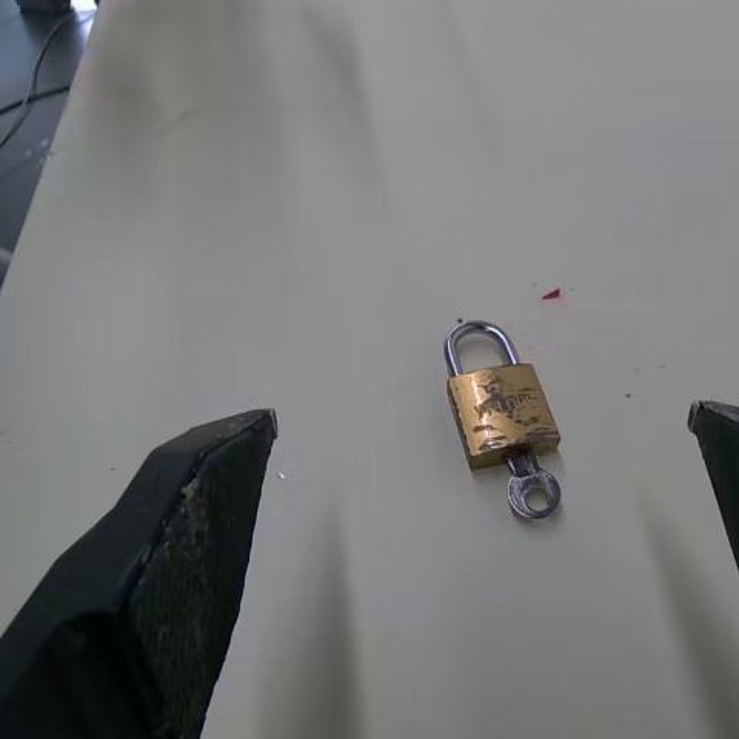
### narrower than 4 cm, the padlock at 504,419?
yes

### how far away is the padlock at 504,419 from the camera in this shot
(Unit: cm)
approx. 15.2 cm

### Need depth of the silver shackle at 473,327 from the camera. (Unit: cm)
approx. 17.7 cm

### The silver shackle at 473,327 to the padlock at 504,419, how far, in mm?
approx. 36 mm

